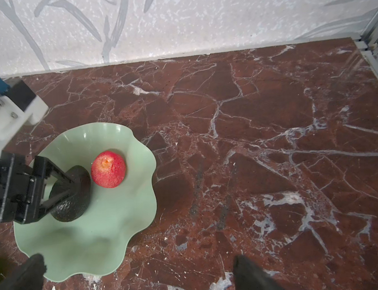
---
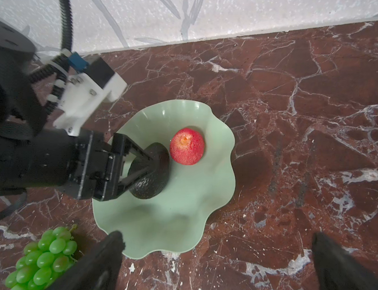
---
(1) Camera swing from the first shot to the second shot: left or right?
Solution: left
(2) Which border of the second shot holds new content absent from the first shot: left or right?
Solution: left
